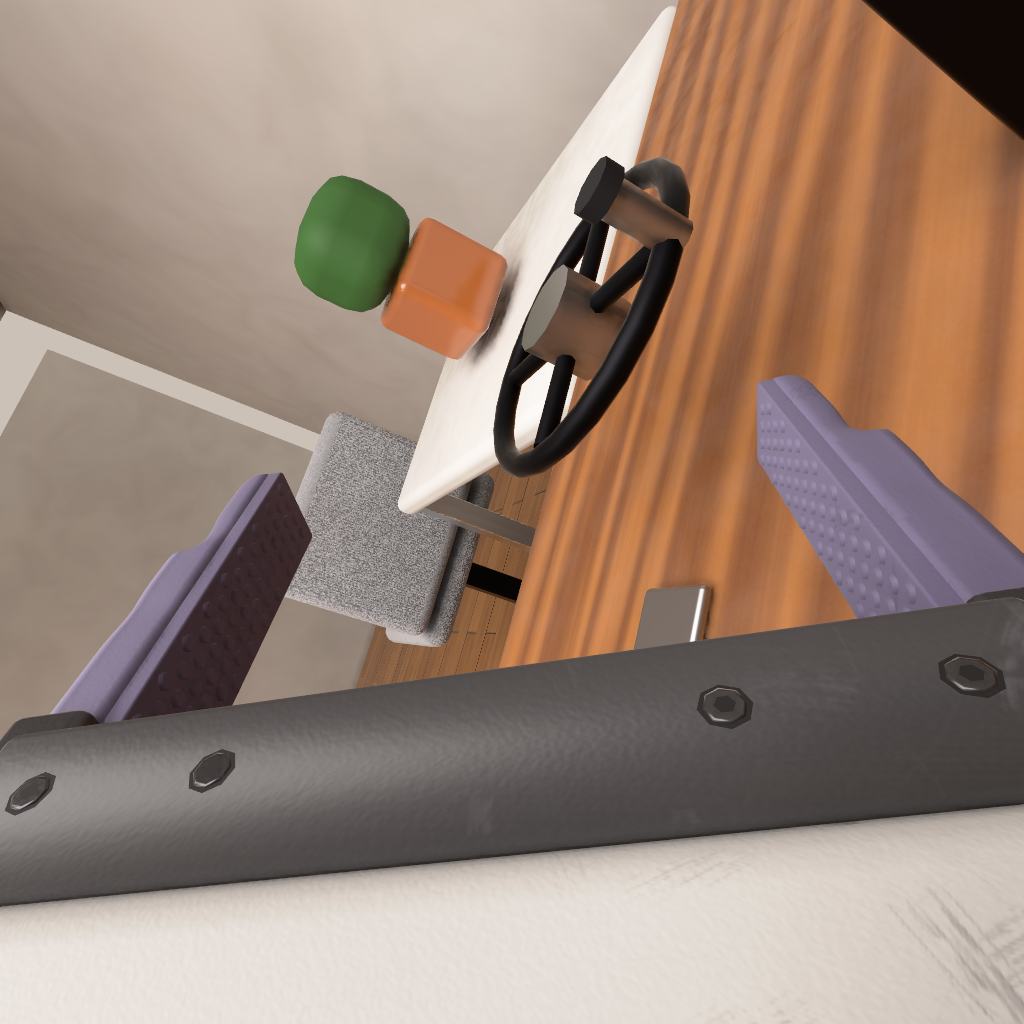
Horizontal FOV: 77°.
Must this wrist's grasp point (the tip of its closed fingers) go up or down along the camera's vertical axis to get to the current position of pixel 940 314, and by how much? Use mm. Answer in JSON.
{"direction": "up", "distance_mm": 76}

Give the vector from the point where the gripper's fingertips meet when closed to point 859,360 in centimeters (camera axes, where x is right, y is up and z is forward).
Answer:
(17.1, 6.4, 16.4)

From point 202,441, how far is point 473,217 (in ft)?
11.366

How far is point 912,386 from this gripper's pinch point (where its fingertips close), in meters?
0.223

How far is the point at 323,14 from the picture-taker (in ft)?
4.579

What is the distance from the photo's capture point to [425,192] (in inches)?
71.81

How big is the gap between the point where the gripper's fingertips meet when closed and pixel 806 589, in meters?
0.202

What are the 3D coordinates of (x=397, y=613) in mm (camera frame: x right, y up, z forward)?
(-281, -249, 1569)

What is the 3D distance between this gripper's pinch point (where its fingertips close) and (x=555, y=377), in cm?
15.9

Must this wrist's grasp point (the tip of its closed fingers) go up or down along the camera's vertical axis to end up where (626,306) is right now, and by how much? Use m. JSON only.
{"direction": "up", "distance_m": 0.087}

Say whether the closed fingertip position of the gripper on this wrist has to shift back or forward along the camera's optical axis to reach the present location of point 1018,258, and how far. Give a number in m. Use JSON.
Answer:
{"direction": "forward", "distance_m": 0.106}

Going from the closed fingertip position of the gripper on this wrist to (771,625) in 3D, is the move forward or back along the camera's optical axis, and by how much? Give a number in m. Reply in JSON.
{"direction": "forward", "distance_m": 0.155}

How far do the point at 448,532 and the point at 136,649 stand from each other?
5.103ft

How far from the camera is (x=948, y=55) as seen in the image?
0.234 meters

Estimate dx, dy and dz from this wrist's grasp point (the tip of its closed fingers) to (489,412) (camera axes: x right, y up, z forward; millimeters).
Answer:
(-35, 141, 825)

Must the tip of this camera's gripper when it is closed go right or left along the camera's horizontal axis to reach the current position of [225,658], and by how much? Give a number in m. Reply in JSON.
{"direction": "left", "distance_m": 0.055}

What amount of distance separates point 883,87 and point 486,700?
0.468 meters

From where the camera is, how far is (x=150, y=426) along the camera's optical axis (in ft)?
14.678

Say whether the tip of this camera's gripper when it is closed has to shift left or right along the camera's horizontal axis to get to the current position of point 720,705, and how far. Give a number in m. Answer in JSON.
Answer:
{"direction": "right", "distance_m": 0.018}

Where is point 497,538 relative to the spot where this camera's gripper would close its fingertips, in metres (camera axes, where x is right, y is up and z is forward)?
(-0.035, -0.073, 1.340)
